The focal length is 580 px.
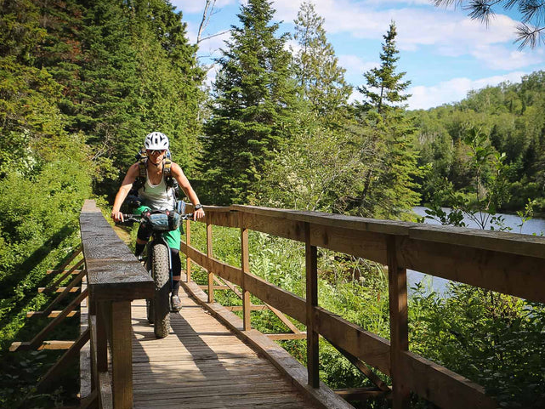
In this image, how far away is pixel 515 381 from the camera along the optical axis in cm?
276

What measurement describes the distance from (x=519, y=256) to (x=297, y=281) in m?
8.26

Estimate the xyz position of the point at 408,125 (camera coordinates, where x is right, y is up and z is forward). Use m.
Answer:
(7.86, 4.57, 33.63)

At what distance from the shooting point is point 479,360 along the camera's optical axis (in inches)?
162

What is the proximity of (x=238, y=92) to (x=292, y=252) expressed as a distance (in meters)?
16.9

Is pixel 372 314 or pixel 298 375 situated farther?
pixel 372 314

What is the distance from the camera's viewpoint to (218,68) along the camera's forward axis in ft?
157

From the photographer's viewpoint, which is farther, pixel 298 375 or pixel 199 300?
pixel 199 300

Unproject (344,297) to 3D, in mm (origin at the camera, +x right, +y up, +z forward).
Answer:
(1292, -1657, 10383)

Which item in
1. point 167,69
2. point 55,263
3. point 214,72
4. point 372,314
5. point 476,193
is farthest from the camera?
point 214,72

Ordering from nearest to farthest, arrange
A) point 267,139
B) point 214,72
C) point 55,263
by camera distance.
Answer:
point 55,263 < point 267,139 < point 214,72

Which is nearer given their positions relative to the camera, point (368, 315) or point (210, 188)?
point (368, 315)

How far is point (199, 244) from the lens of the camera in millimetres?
14263

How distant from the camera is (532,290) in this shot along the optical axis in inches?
71.9

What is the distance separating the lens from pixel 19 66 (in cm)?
1719

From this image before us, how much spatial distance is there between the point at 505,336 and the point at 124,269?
10.1 ft

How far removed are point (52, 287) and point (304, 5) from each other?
1319 inches

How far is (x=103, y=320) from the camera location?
9.82 feet

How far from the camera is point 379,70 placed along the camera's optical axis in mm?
33175

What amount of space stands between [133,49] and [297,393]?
109ft

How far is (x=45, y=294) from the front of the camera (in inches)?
463

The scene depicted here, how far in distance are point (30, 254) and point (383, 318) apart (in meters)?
7.17

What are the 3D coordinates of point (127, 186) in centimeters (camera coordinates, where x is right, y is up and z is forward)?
(-133, 16, 539)
